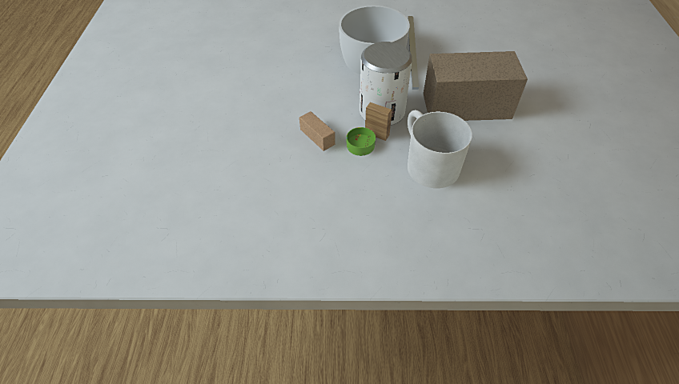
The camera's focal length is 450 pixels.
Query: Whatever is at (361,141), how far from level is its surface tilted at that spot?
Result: 0 degrees.
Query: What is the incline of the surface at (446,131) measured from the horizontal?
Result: 89 degrees.
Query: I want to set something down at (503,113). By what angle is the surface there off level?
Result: 90 degrees.
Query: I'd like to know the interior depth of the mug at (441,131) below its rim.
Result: 68 millimetres.
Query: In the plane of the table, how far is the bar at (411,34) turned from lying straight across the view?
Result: 87 degrees.
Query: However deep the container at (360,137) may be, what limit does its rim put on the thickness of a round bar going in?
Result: 42 millimetres.
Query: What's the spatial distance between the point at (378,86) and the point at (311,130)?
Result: 117 millimetres.
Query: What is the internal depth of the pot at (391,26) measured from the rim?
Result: 65 millimetres.
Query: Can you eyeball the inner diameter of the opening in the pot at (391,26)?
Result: 113 millimetres.
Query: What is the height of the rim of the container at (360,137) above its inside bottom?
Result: 14 millimetres.
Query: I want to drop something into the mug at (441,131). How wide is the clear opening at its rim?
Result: 77 millimetres.
